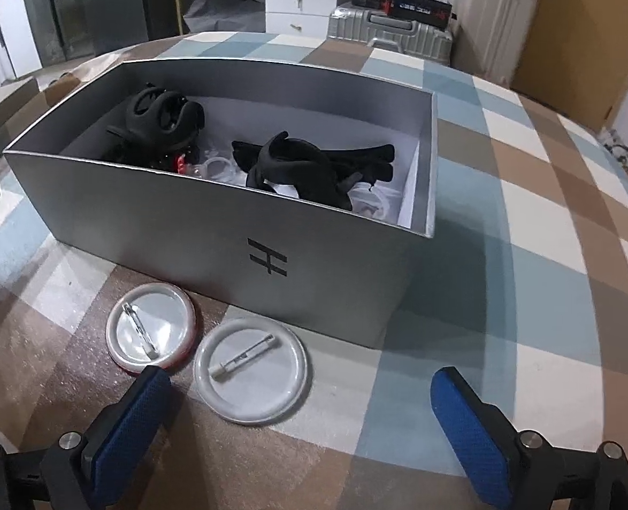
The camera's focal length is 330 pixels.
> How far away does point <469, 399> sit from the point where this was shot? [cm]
8.4 centimetres.
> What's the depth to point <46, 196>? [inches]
4.4 inches.
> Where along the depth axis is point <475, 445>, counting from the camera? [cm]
7.1 centimetres.
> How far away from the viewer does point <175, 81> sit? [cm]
15.9 centimetres.
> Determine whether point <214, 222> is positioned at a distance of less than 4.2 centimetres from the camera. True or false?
False.
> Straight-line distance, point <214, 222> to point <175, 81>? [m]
0.124 metres.
